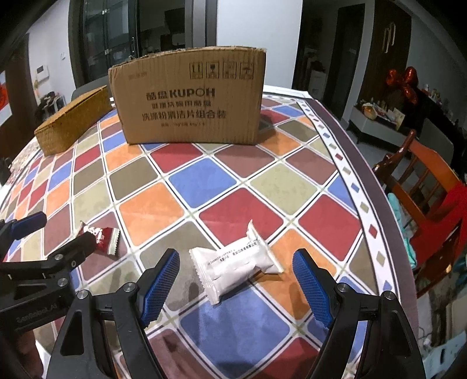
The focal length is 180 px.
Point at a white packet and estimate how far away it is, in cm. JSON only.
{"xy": [224, 269], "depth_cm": 12.9}
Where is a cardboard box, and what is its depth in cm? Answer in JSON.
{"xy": [203, 94], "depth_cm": 20.5}
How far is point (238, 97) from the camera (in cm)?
20.8
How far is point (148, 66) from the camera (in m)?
0.17
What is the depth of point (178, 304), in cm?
12.6
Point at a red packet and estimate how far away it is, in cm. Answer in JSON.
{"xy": [106, 236], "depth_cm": 14.8}
